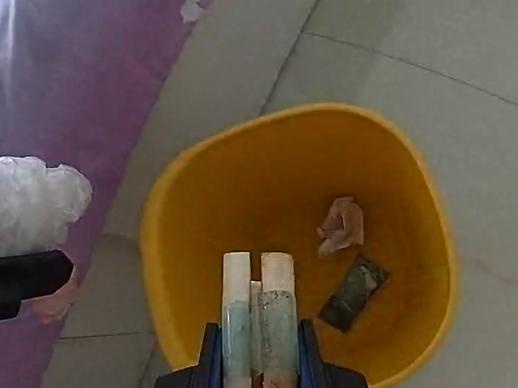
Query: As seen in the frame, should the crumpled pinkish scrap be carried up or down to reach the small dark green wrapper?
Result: down
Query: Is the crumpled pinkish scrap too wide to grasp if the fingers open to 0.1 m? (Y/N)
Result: N
